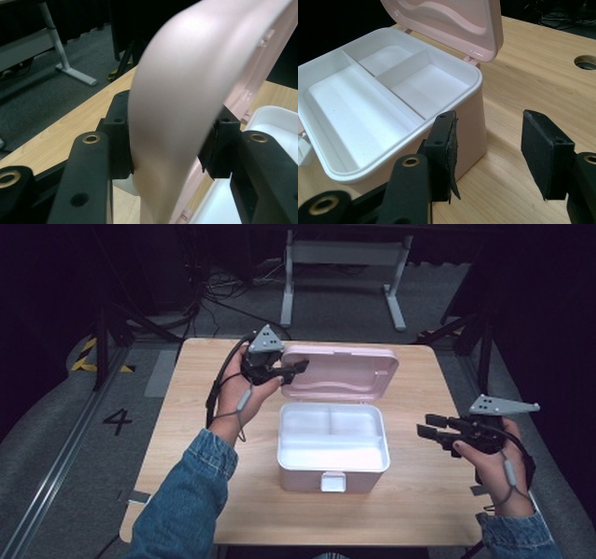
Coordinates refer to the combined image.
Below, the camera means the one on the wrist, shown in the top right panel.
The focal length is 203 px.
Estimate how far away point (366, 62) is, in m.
0.29
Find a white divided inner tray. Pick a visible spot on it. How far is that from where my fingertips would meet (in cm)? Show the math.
Where the fingertips would meet: pixel (488, 123), depth ≈ 11.2 cm
White divided inner tray: pixel (369, 93), depth ≈ 24.6 cm
Forward = object depth − fingertip depth = 24.6 − 11.2 = 13.4 cm
Right of the fingertips ≈ -13.5 cm
Down from the fingertips ≈ -2.8 cm
Distance = √(forward² + right² + down²) = √(13.4² + (-13.5)² + (-2.8)²) = 19.2 cm
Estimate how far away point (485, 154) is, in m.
0.29
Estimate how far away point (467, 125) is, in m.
0.22
